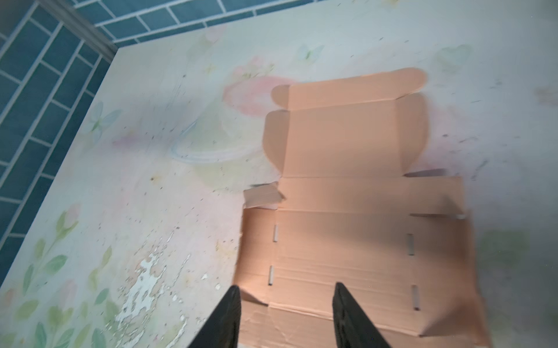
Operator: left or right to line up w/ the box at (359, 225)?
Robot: Right.
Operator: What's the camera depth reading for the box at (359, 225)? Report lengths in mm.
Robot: 221 mm.
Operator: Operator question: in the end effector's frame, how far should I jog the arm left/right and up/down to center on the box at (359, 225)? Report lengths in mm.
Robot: 87 mm right, 53 mm down.
